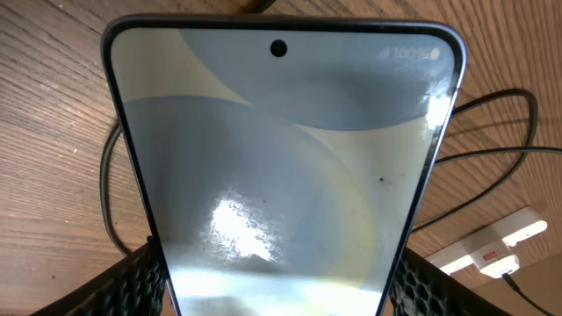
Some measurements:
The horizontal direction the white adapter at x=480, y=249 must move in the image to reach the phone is left.
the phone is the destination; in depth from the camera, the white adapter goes closer
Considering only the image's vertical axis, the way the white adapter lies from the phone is down.
